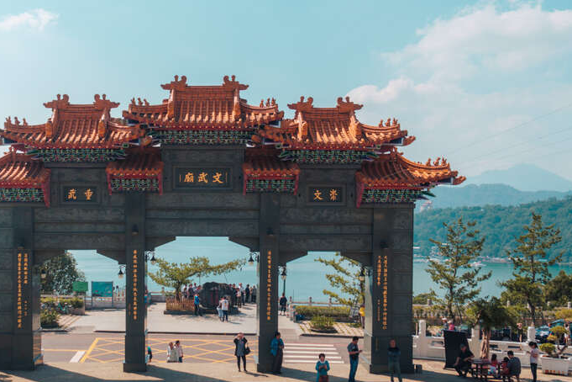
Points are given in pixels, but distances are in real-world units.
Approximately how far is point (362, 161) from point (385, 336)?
569 centimetres

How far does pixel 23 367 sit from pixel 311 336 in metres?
12.8

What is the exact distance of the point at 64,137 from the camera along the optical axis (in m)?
14.7

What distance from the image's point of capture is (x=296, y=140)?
15.7 meters

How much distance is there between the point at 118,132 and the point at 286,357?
10.4m

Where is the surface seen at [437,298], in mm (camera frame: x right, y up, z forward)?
(8351, -6231, 29291)

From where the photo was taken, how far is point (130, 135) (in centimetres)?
1454

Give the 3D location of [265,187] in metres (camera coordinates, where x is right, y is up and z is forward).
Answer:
(-0.76, 0.10, 15.55)

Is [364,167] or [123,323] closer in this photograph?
[364,167]

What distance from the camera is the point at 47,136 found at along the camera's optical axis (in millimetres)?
14311

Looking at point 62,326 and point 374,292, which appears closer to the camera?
point 374,292

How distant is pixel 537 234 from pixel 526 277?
2.99 metres

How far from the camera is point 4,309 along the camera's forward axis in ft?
45.7

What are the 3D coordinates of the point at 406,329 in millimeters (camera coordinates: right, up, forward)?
(3759, -4534, 16344)

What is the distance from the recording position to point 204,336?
21.4 meters

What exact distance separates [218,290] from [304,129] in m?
15.6

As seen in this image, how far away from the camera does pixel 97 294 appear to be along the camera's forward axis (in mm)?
29191

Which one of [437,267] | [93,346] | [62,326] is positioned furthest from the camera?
[437,267]

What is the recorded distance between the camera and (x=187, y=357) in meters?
17.5

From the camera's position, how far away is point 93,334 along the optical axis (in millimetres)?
20680

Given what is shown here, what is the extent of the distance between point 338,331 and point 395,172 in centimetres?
993

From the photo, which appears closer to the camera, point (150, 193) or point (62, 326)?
point (150, 193)

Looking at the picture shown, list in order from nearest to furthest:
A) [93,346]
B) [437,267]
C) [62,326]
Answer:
[93,346]
[62,326]
[437,267]
